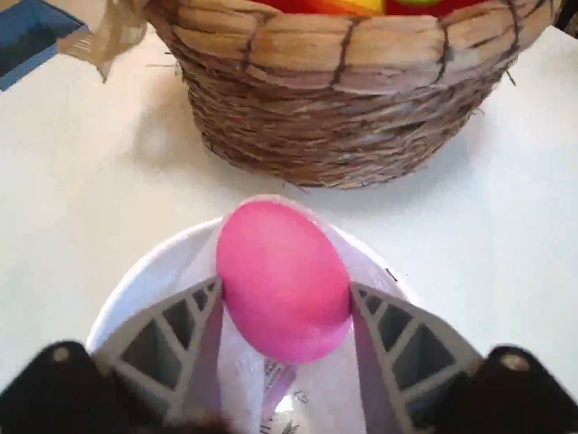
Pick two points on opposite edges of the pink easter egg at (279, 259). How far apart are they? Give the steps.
Physical size ~ 5.4 cm
Edges: (264, 201), (306, 362)
Size in the image = sqrt((306 - 264)**2 + (362 - 201)**2) = 166 px
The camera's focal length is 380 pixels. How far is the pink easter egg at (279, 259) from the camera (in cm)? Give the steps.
Distance = focal length * physical size / size in the image = 380 * 5.4 / 166 = 12.4 cm
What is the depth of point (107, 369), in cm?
7.4
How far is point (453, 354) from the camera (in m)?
0.079
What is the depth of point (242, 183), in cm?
24.4
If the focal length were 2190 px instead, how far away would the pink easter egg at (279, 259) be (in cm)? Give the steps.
Distance = focal length * physical size / size in the image = 2190 * 5.4 / 166 = 71.2 cm
